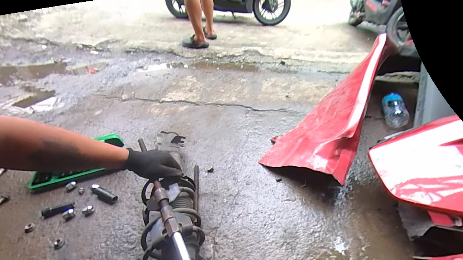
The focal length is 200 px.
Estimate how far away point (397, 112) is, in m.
0.894
